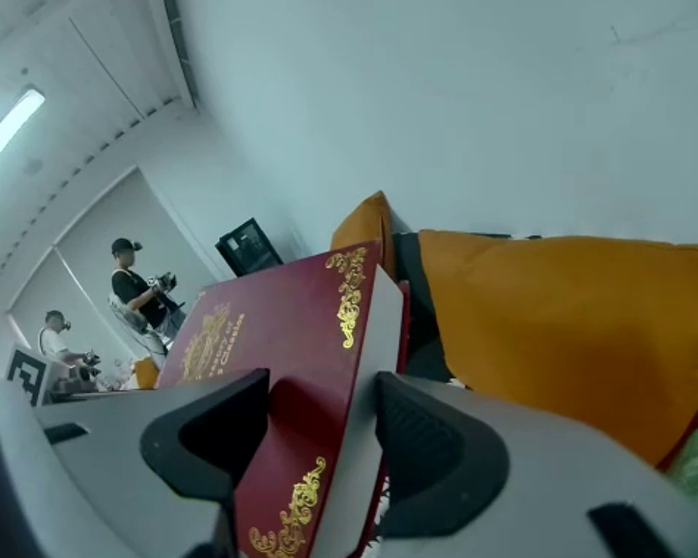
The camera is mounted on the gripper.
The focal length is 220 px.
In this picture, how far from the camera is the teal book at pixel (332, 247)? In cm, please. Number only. Not found
What's the distance to pixel (199, 271) from the camera position? In cm, please. Number only. 237
Camera distance of pixel (452, 358)? In cm, please. Number only. 49
